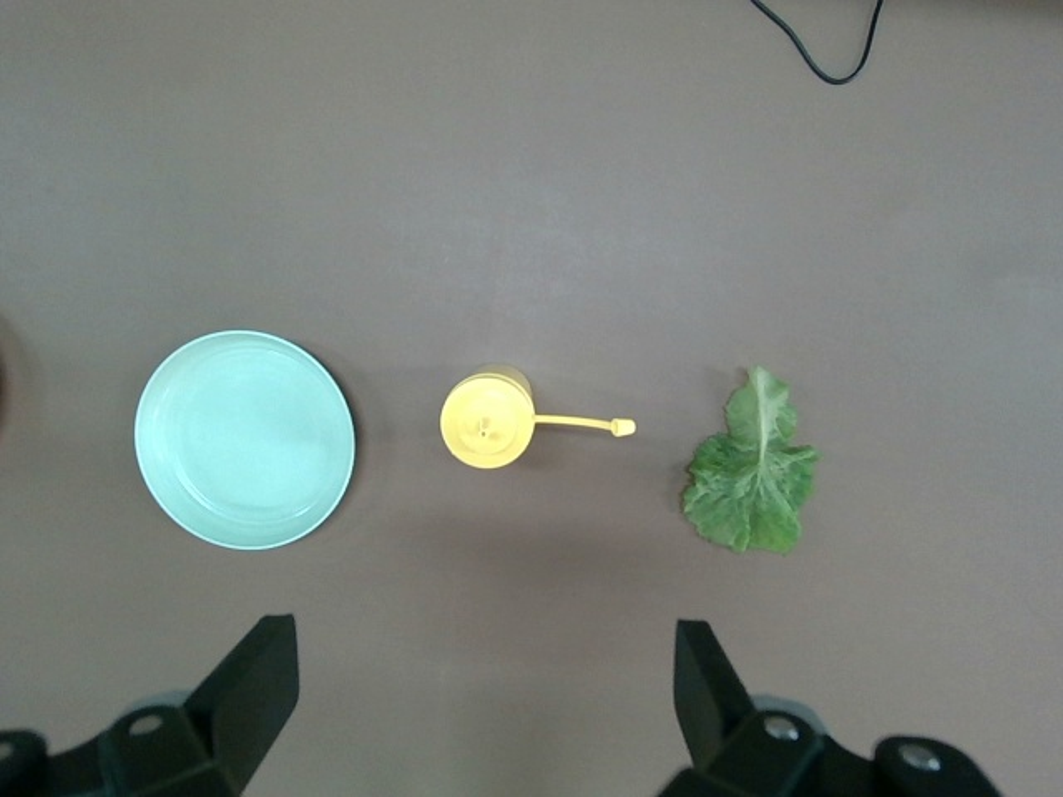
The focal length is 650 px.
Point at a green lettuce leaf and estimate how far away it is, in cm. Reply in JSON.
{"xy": [754, 482], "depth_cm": 57.4}
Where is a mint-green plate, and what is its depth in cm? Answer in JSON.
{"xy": [243, 437], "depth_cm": 59.0}
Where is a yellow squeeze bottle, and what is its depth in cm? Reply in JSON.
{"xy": [485, 420], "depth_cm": 41.7}
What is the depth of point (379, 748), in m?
0.629
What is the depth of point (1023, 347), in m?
0.576
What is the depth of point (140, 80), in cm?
56.4
